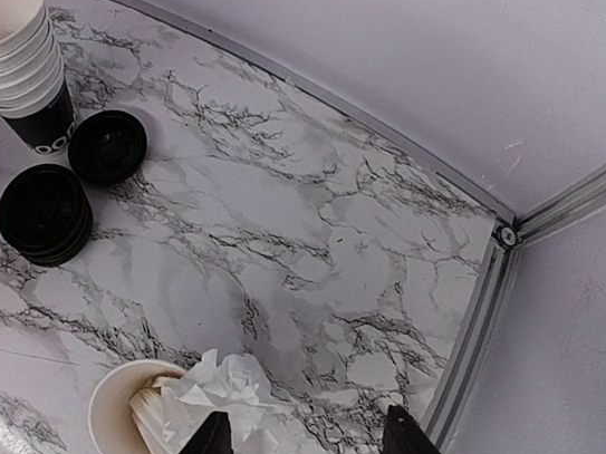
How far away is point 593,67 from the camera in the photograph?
0.280 metres

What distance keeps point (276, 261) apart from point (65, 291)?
0.721ft

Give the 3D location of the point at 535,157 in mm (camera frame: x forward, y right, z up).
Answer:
(409, 284, 86)

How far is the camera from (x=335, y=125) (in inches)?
18.48

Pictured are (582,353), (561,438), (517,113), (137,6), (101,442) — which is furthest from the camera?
(137,6)

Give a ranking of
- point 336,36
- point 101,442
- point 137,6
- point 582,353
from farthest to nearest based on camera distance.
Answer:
point 137,6
point 336,36
point 582,353
point 101,442

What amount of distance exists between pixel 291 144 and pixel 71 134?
257 mm

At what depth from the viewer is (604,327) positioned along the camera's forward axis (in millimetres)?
281

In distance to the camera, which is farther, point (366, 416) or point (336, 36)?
point (336, 36)

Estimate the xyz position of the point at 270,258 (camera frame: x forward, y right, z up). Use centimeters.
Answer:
(39.0, -3.3, -3.2)

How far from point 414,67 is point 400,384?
349 millimetres

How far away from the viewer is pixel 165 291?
1.161ft

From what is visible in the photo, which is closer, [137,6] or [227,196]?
[227,196]

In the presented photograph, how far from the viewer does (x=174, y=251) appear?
0.370 meters

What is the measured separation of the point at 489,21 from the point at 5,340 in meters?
0.576

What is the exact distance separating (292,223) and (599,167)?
37.2 cm

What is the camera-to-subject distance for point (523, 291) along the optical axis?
44.4 cm

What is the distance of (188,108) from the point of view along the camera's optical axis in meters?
0.433

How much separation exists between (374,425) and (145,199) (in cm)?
33.2

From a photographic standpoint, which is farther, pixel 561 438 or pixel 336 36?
pixel 336 36

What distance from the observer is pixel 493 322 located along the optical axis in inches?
17.59

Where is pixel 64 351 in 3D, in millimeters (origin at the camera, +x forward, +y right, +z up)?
(309, -231, -119)

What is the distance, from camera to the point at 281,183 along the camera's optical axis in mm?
423
